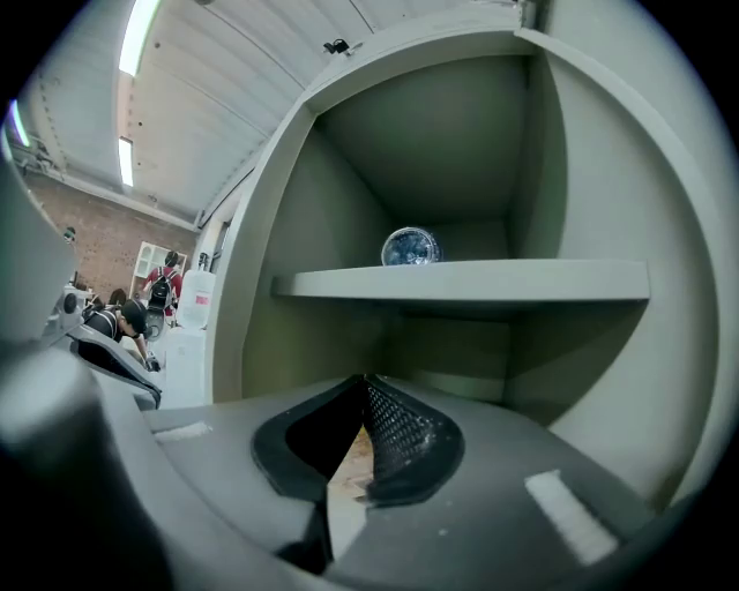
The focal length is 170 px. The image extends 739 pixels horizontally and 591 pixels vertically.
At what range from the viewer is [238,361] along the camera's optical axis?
10.8 cm

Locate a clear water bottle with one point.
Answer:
[410,247]

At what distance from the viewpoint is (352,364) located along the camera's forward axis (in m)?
0.298

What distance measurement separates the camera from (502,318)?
1.079 ft

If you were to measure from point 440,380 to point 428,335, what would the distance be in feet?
0.374

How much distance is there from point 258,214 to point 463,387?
0.480 metres

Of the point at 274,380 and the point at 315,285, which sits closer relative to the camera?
the point at 315,285

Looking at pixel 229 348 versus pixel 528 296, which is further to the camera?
pixel 229 348

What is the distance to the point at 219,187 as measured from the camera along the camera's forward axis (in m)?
2.107

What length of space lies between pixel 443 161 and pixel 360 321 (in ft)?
1.011

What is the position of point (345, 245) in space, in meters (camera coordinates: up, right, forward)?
(0.075, -0.035, 0.268)

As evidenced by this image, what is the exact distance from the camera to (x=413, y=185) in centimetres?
29.6

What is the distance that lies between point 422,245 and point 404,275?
0.263ft

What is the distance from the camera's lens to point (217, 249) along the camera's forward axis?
2.559 meters

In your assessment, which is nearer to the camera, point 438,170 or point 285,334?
point 285,334

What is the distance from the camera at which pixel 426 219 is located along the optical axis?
419mm

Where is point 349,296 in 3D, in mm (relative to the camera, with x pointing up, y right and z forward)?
(-2, -13, 119)

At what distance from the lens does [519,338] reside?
26.6 cm
